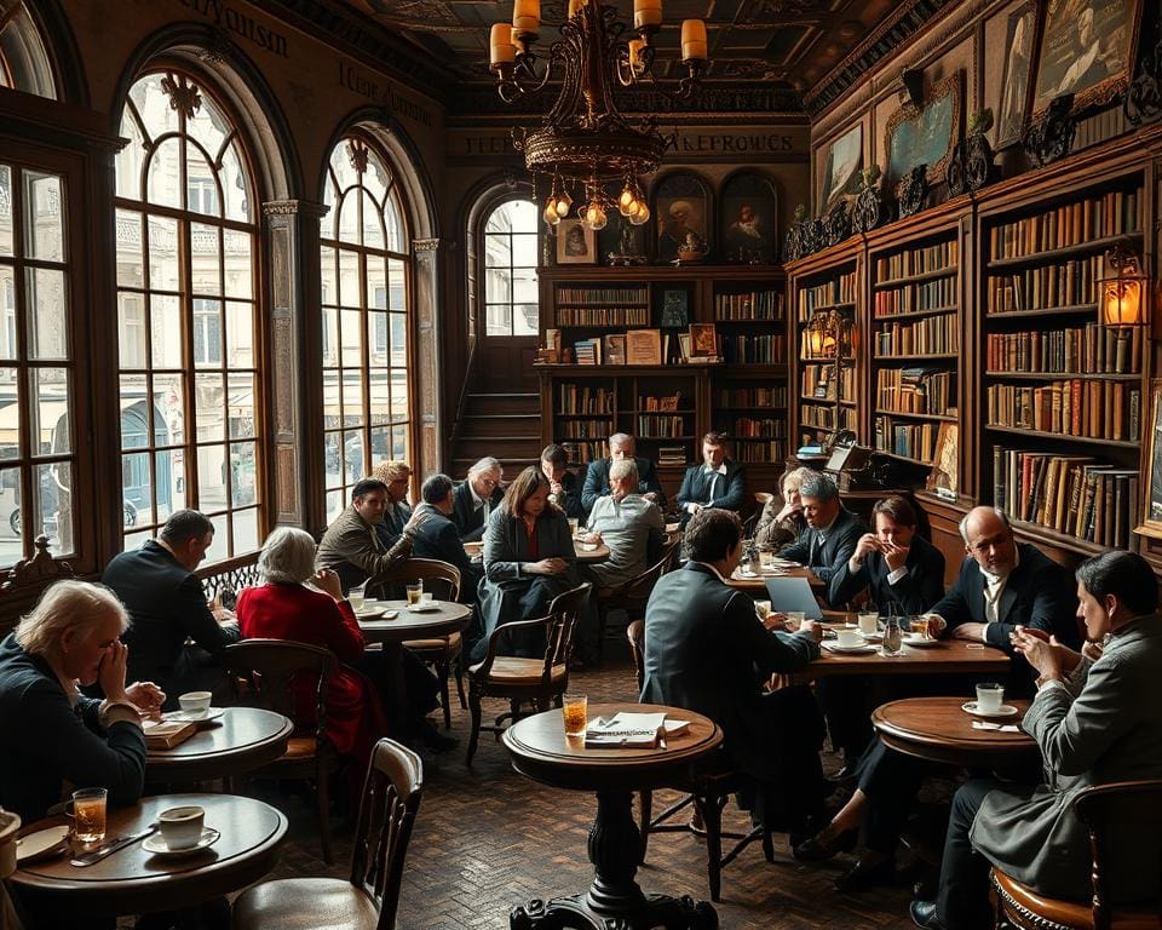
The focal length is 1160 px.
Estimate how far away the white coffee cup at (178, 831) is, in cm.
284.2
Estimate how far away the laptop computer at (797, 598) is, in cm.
513.7
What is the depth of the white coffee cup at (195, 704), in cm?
396.9
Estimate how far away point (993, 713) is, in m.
3.866
